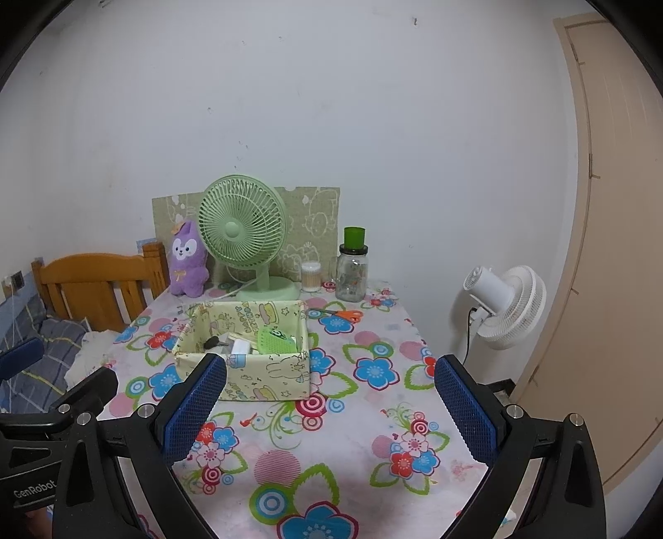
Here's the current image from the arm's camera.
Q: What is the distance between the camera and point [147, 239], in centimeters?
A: around 68.7 centimeters
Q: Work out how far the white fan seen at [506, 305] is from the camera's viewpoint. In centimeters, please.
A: around 64.8 centimeters
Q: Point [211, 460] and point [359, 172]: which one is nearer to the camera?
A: point [211, 460]
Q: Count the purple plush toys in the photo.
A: There is one purple plush toy.
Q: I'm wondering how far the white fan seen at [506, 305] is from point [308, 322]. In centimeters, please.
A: around 59.5 centimeters
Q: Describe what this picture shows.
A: A black two-jawed gripper with blue pads faces a table holding a green fan, a purple plush toy, a patterned box of small items and a jar with a green lid, with a white fan off to the right and a wooden bed frame on the left.
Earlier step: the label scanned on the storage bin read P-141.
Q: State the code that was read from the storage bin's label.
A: P-141
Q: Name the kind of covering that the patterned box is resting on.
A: It rests on a light tablecloth with a colourful flower print.
